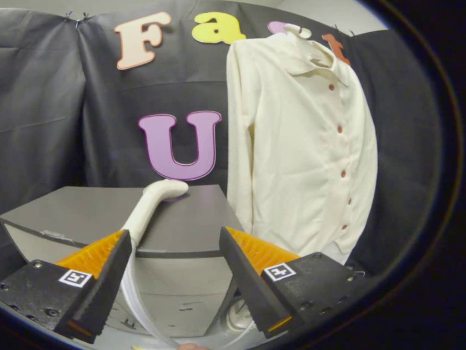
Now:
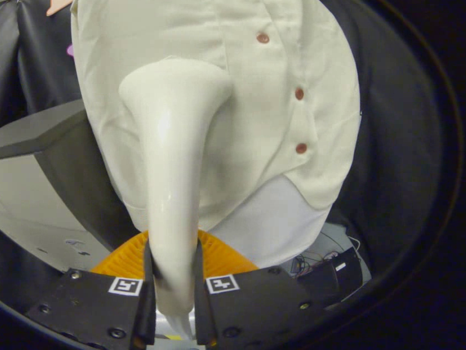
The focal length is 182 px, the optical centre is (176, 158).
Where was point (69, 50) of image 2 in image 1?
[141, 123]
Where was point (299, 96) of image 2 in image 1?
[349, 202]
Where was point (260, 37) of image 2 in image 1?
[342, 173]
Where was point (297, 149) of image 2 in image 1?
[342, 228]
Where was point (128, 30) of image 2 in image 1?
[292, 170]
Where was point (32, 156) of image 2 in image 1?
hidden
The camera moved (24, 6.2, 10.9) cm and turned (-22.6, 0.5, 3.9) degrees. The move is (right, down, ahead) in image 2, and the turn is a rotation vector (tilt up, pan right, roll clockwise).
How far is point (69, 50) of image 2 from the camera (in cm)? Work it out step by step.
Match in image 1: (141, 123)
Lens distortion: too large to triangulate
Estimated depth ≈ 47.6 cm
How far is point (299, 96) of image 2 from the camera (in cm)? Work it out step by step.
Match in image 1: (349, 202)
Lens distortion: too large to triangulate
Estimated depth ≈ 16.5 cm
